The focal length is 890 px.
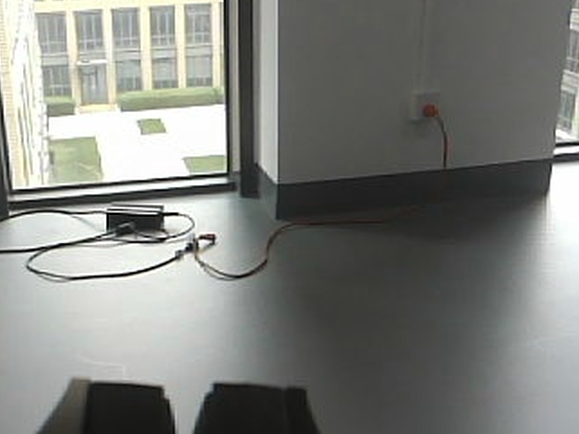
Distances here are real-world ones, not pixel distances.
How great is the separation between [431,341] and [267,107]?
3.974 feet

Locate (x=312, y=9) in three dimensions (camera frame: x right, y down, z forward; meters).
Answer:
(0.069, -0.653, 2.888)

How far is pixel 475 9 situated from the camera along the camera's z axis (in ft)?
10.10

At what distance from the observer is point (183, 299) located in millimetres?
2194

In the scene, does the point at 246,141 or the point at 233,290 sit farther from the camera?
the point at 246,141

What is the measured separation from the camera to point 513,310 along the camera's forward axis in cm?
214.5

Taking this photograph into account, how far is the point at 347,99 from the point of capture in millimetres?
3044

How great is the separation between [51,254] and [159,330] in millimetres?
575

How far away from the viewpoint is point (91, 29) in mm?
3120

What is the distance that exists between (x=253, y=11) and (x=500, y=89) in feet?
2.90

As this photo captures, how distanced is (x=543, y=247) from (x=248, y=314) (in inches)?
32.95

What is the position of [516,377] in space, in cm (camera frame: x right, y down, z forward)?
(45.1, 32.4, 188.0)

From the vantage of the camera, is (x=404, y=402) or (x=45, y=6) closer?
(x=404, y=402)

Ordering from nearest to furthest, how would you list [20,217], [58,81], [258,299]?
[258,299], [20,217], [58,81]

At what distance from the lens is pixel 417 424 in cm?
171.5

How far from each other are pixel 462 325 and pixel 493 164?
1.18 m

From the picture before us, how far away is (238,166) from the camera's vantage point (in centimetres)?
307.1

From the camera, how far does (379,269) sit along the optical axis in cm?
236.3

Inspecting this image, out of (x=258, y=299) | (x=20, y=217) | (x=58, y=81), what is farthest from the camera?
(x=58, y=81)

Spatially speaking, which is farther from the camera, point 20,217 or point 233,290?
point 20,217

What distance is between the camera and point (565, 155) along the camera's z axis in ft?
10.64

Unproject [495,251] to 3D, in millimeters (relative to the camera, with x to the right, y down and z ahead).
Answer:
(534, 92, 2465)

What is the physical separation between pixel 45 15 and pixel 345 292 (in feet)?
5.07
